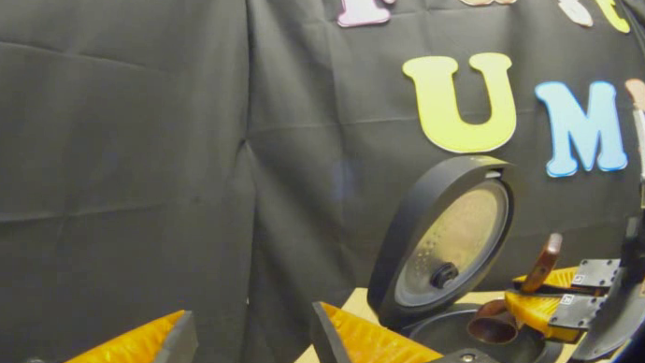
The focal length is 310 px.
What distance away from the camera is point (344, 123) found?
892 millimetres

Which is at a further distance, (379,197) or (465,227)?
(379,197)

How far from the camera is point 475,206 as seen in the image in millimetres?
355

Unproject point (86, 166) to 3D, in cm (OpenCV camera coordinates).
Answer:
(-48.7, -3.0, 48.0)

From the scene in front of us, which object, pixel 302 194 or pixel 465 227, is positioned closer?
pixel 465 227

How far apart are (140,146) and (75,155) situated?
17.5cm

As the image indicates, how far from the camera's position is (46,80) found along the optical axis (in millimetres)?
377

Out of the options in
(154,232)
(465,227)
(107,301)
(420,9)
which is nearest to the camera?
(465,227)

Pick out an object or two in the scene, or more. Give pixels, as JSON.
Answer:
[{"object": "wooden spoon", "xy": [499, 319]}]

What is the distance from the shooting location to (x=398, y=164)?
84.7cm

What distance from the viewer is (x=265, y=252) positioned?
0.970m

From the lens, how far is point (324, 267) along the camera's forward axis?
941 mm

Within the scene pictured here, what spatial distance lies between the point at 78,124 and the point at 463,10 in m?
1.177

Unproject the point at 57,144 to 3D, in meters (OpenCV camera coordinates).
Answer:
(-0.519, -0.077, 0.416)

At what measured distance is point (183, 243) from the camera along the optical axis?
71.1 cm

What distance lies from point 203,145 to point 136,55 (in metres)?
0.352

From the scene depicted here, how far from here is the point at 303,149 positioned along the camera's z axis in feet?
3.033

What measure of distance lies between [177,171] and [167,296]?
0.380 meters
